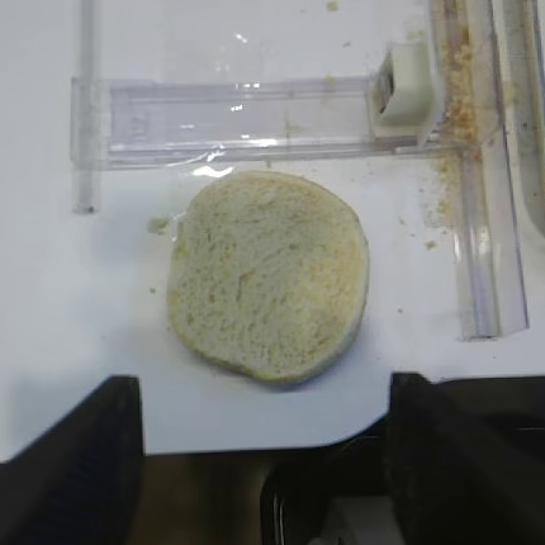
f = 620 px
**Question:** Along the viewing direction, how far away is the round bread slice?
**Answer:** 25.3 centimeters

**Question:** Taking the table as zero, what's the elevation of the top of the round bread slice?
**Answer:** 1.6 centimeters

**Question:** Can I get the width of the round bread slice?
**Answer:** 8.1 centimeters

